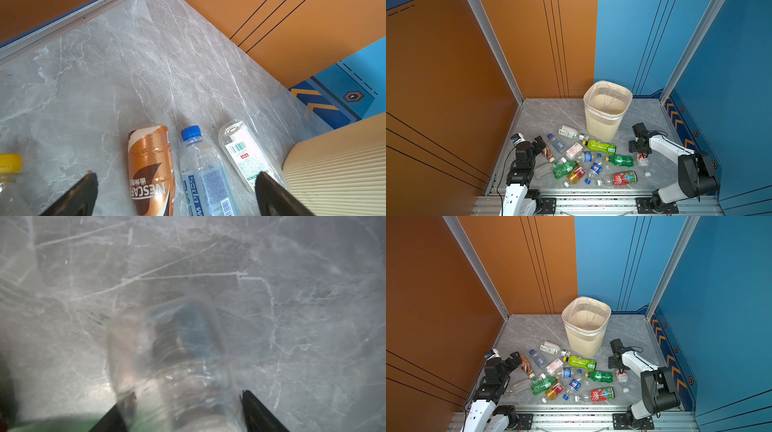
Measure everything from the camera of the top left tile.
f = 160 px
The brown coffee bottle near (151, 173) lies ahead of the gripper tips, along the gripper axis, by 70 mm.
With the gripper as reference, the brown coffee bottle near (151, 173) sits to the left.
